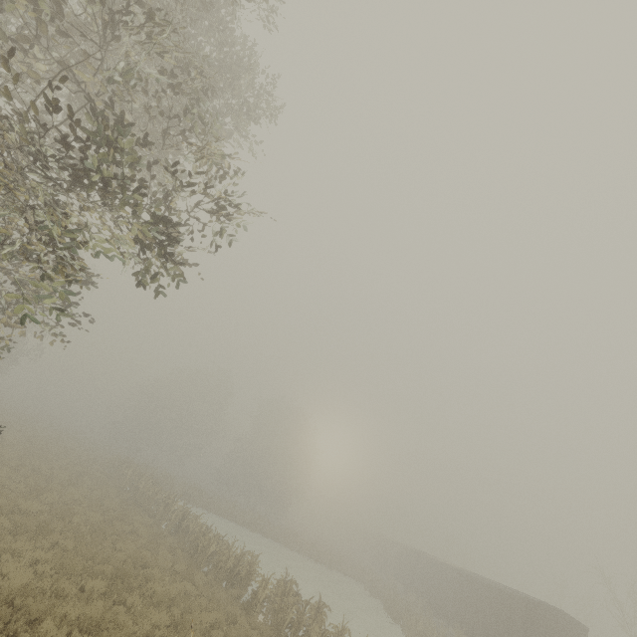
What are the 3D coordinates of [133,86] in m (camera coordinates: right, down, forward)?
(-2.64, -3.32, 4.55)

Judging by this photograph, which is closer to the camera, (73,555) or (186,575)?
(73,555)

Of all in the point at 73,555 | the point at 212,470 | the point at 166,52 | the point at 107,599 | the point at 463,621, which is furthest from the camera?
the point at 212,470

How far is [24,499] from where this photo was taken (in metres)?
13.6

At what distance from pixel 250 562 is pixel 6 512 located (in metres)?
11.0

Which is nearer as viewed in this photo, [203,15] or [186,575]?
[203,15]

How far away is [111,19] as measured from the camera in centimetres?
500

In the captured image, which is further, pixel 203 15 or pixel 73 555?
pixel 73 555

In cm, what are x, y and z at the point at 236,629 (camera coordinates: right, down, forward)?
(-286, 1083, 1109)

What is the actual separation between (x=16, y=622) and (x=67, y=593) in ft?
7.02

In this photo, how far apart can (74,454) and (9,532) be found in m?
20.2

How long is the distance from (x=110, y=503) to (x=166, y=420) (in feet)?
112

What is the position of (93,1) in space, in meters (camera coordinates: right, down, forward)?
(-3.36, -4.73, 4.75)

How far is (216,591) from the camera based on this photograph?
14.0m

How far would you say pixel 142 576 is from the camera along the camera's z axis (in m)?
11.8

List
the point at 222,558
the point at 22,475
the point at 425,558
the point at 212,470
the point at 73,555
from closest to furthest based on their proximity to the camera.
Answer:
the point at 73,555, the point at 222,558, the point at 22,475, the point at 425,558, the point at 212,470

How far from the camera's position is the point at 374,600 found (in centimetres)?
3222

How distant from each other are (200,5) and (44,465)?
25060mm

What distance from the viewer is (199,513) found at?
111ft

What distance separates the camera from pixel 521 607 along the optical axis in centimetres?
1806
